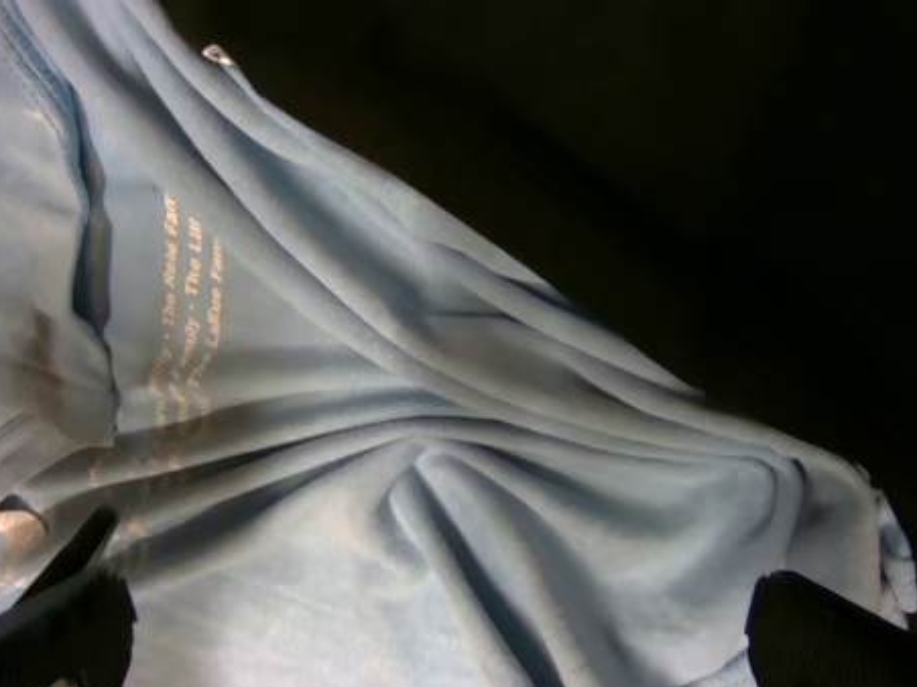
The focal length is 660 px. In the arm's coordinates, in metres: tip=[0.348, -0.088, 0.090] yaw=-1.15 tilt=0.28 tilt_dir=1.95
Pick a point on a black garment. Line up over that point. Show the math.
Black garment: pixel (785, 173)
Going straight down, the gripper lands at: (538, 356)
Gap right in the image ≈ 0.051 m
Gap up in the image ≈ 0.051 m
Image right, in the arm's axes = (cos(yaw), sin(yaw)) = (cos(-1.15), sin(-1.15)) = (0.408, -0.913)
Image up, in the arm's axes = (-sin(yaw), cos(yaw)) = (0.913, 0.408)
Move = gap right * image right + gap up * image up = 0.051 * (0.408, -0.913) + 0.051 * (0.913, 0.408) = (0.067, -0.026) m
Goal = tip + move = (0.348, -0.088) + (0.067, -0.026) = (0.415, -0.114) m
Length of the move = sqrt(0.067^2 + (-0.026)^2) = 0.072 m
Lined up before moving (within 0.02 m)? 0.072 >= 0.02, so no
